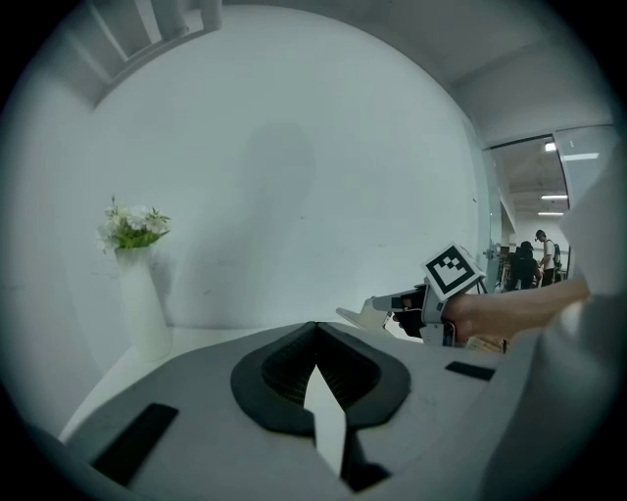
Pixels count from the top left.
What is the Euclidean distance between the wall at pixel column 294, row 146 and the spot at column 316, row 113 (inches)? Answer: approx. 6.2in
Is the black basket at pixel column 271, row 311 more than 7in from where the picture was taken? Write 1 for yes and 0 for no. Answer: not in this picture
